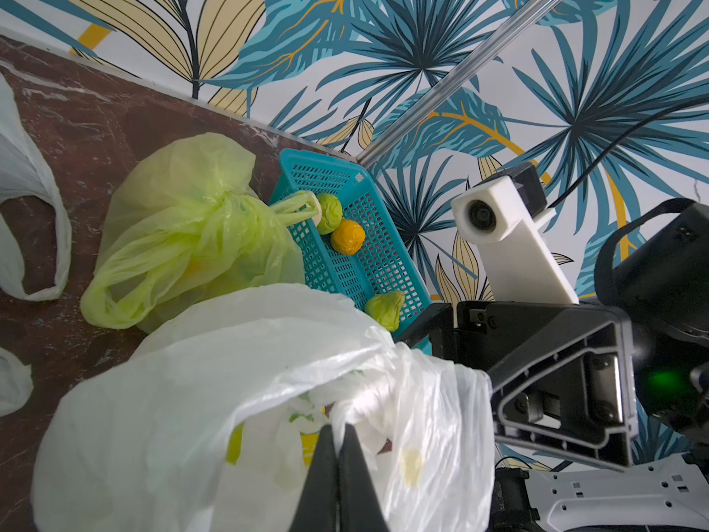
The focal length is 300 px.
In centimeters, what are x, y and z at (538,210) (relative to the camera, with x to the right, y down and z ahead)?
(10.9, -3.1, 18.7)

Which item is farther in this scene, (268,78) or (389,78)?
(389,78)

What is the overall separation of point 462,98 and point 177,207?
787mm

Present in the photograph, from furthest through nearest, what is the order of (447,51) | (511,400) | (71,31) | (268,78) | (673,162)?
(447,51) > (673,162) > (268,78) > (71,31) > (511,400)

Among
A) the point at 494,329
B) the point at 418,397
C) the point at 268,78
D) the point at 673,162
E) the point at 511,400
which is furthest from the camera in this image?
the point at 673,162

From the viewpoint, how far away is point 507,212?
175 millimetres

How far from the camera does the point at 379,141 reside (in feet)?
2.978

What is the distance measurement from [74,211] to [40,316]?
10.4 centimetres

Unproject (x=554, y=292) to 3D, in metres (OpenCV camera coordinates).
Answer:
(0.115, 0.014, 0.182)

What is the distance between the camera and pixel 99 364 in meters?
0.255

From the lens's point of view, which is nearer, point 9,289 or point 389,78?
point 9,289

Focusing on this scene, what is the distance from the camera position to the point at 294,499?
102mm

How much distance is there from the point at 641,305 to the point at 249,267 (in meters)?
0.295

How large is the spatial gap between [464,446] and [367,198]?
54.4 centimetres

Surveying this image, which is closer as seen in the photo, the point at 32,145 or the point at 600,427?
the point at 600,427

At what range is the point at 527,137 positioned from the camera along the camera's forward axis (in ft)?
2.394

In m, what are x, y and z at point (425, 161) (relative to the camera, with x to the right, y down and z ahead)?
(0.198, -0.277, 0.862)

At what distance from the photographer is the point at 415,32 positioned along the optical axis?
62.8cm

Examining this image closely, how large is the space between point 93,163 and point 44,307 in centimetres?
16.2

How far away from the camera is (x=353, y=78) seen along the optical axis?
2.141ft

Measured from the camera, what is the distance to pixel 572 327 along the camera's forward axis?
5.66 inches

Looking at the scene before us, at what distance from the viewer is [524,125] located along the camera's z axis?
2.400 feet

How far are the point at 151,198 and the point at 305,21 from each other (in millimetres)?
407
